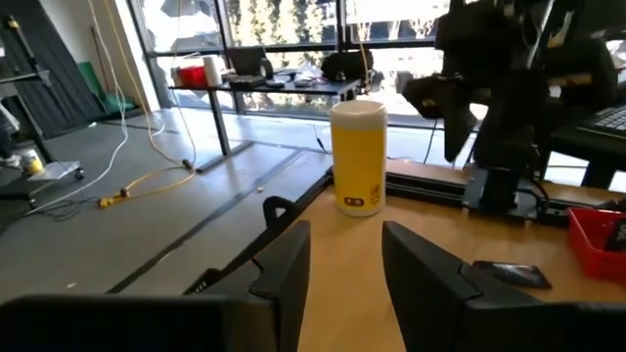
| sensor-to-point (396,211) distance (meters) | 0.6 |
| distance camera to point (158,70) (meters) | 4.4 |
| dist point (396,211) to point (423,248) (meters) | 0.6 |
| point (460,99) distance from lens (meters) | 0.3 |
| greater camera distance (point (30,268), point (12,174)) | point (12,174) |
